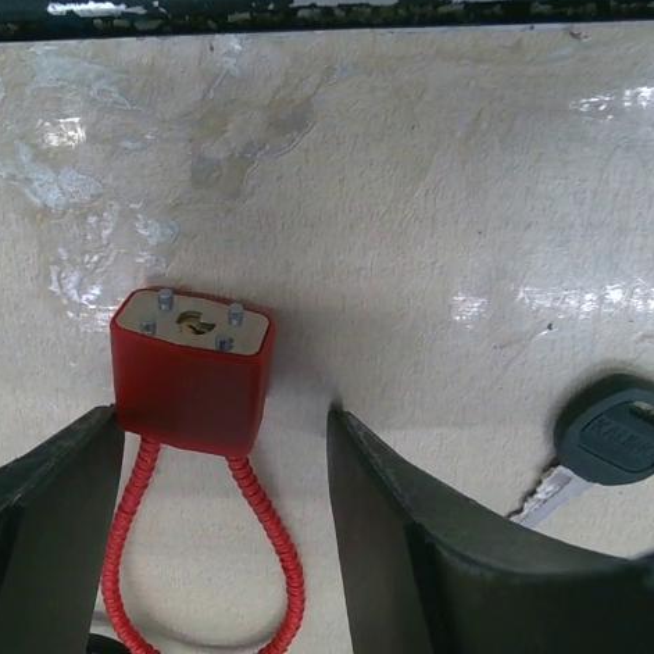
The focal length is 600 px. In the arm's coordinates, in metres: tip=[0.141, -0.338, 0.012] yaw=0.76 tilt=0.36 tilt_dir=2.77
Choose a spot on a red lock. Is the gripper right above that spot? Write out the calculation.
Red lock: pixel (192, 340)
Where the gripper would land: (224, 423)
Gap right in the image ≈ -0.004 m
Gap up in the image ≈ 0.029 m
Image right, in the arm's axes = (cos(yaw), sin(yaw)) = (cos(0.76), sin(0.76)) = (0.725, 0.689)
Image up, in the arm's axes = (-sin(yaw), cos(yaw)) = (-0.689, 0.725)
Move = gap right × image right + gap up × image up = -0.004 × (0.725, 0.689) + 0.029 × (-0.689, 0.725) = (-0.023, 0.018) m
New position = tip + move = (0.141, -0.338) + (-0.023, 0.018) = (0.118, -0.320) m
Distance to move = √((-0.023)² + 0.018²) = 0.029 m
Lined up (within 0.02 m)? 0.029 ≥ 0.02, so no
